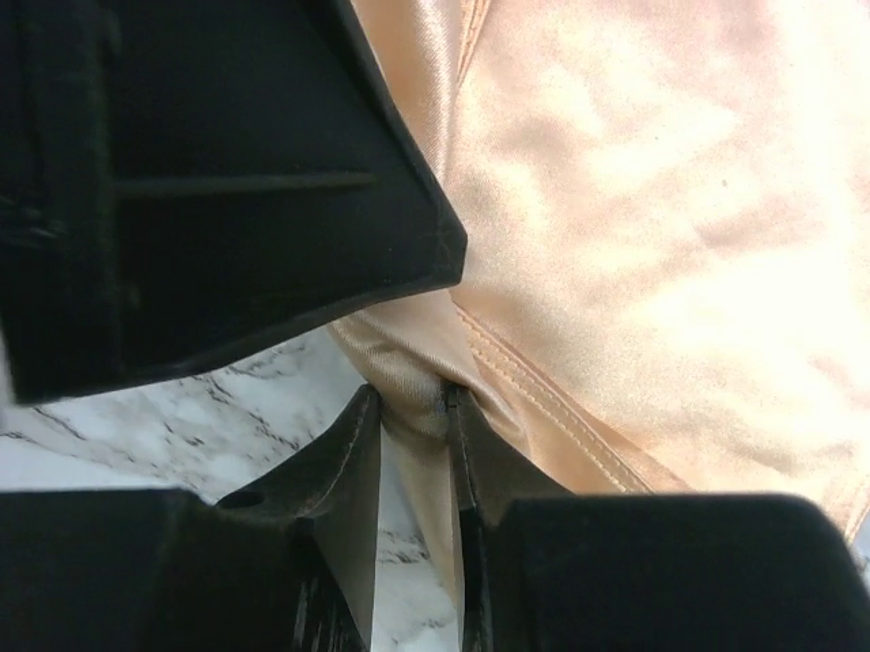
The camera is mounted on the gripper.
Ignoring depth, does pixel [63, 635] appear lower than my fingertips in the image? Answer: Yes.
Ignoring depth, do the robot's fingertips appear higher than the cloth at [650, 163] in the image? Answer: No.
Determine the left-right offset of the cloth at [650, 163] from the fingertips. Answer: Right 2.5 inches.
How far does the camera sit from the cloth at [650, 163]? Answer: 5.6 inches.
